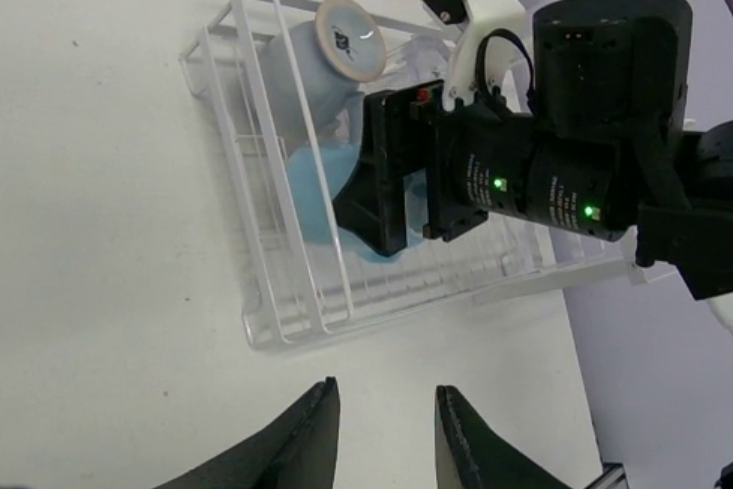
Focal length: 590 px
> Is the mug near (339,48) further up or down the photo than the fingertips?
Up
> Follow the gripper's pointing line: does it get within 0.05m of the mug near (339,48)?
No
